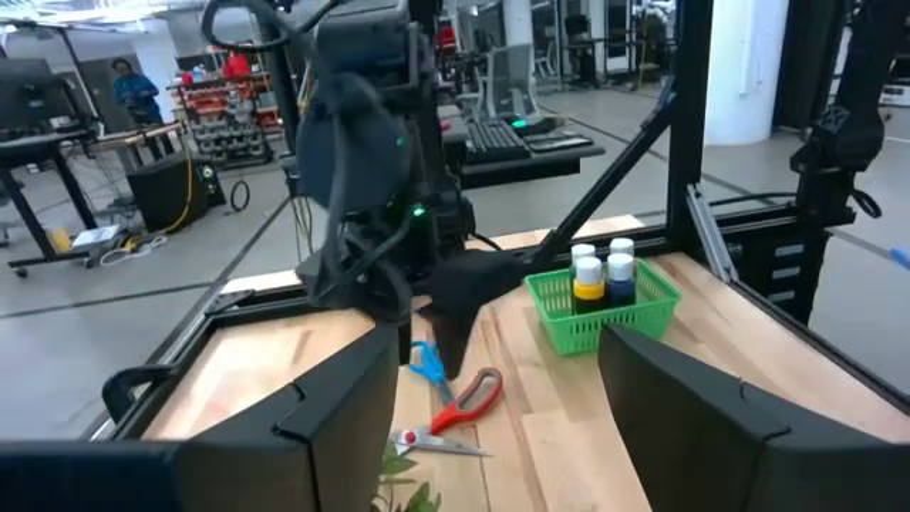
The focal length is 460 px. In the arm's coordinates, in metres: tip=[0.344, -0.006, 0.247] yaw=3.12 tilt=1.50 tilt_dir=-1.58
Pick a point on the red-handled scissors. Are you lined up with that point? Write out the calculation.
Red-handled scissors: at (475, 400)
Where the gripper would land if lowered vertically: below the image
Offset right in the image ~ -0.032 m
Offset up in the image ~ 0.284 m
Image right, in the arm's axes = (cos(yaw), sin(yaw)) = (cos(3.12), sin(3.12)) = (-1.000, 0.022)
Image up, in the arm's axes = (-sin(yaw), cos(yaw)) = (-0.022, -1.000)
Move = offset right * image right + offset up * image up = -0.032 * (-1.000, 0.022) + 0.284 * (-0.022, -1.000) = (0.026, -0.285) m
Target = tip + move = (0.344, -0.006) + (0.026, -0.285) = (0.370, -0.291) m
Distance to move = sqrt(0.026**2 + (-0.285)**2) = 0.286 m
Lined up (within 0.02 m)? 0.286 >= 0.02, so no
